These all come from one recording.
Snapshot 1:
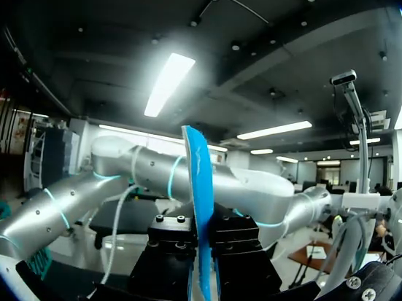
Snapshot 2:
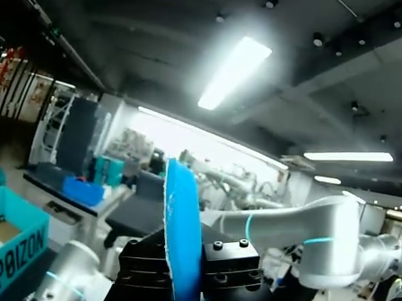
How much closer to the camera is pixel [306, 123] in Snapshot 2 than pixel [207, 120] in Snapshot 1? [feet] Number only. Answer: 5
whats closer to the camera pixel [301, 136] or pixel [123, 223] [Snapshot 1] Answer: pixel [123, 223]
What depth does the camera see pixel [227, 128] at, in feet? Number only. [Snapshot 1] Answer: 21
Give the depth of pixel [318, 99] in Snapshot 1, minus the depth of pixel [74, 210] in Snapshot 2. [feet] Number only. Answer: 7
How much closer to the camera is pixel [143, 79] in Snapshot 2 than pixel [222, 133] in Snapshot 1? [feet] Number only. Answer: 5
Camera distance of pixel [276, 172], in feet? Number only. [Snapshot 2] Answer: 7
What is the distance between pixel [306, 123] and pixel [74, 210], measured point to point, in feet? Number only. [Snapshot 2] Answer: 16
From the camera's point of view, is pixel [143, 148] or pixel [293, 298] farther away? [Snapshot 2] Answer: pixel [143, 148]
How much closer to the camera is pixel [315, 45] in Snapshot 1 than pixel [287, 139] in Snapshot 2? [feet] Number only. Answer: 15
